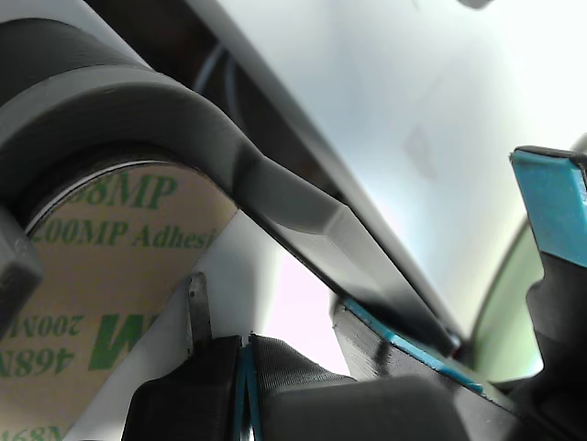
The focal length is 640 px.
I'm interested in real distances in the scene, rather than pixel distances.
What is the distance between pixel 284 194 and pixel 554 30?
0.34 metres

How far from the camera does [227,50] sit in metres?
0.22

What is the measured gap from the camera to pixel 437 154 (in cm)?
34.9

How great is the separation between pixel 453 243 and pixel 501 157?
67 millimetres

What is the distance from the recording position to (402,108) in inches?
12.07

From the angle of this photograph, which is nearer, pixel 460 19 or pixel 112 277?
pixel 112 277

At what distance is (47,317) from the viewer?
8.8cm

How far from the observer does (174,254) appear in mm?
101

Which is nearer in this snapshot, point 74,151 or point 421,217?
point 74,151

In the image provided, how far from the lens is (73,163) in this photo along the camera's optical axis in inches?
3.35

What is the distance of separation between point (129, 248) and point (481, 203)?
0.36 metres

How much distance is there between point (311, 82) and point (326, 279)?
0.14 metres

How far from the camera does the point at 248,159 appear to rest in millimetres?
112

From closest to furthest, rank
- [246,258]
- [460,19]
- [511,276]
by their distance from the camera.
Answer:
[246,258], [460,19], [511,276]

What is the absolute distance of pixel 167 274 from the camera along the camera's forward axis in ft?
0.34

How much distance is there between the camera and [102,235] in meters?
0.09

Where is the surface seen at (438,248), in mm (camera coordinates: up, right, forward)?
(-9, 88, 405)

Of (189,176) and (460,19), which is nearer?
(189,176)

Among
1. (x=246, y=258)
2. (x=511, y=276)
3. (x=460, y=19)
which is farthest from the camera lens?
(x=511, y=276)

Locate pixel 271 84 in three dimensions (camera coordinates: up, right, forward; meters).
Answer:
(0.060, -0.013, 0.246)

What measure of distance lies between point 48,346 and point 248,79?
168 millimetres

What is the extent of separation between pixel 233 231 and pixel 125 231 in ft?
0.08

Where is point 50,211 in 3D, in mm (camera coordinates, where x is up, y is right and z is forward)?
(3, -35, 80)
